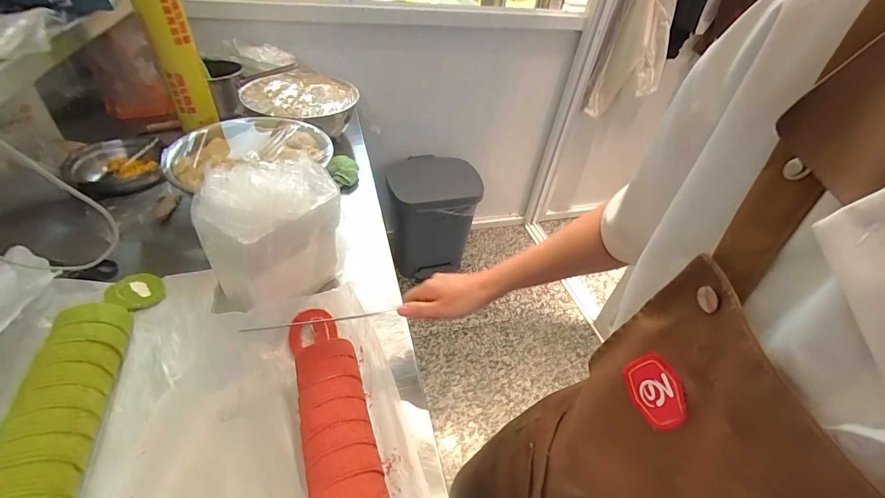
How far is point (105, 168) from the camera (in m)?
0.785
